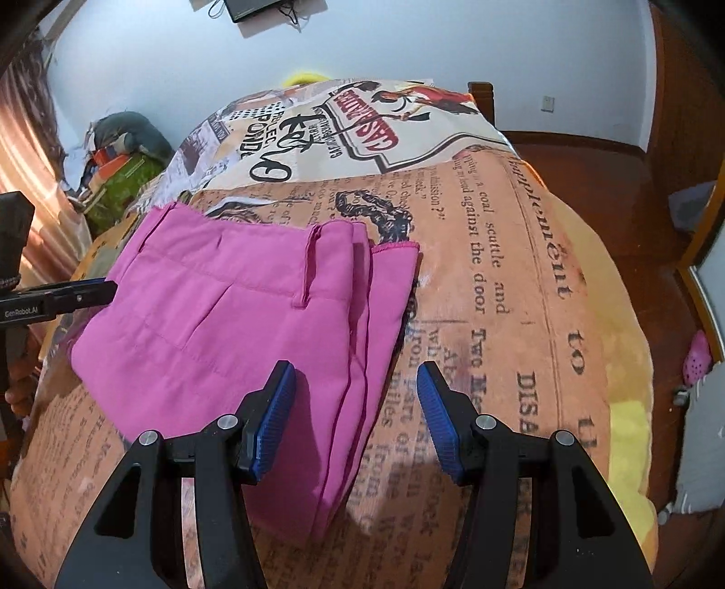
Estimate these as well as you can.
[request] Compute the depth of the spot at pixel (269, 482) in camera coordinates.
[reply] approx. 8.9 centimeters
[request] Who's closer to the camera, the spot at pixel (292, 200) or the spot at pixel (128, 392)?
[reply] the spot at pixel (128, 392)
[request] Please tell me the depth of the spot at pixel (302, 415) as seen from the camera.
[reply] approx. 10.7 centimeters
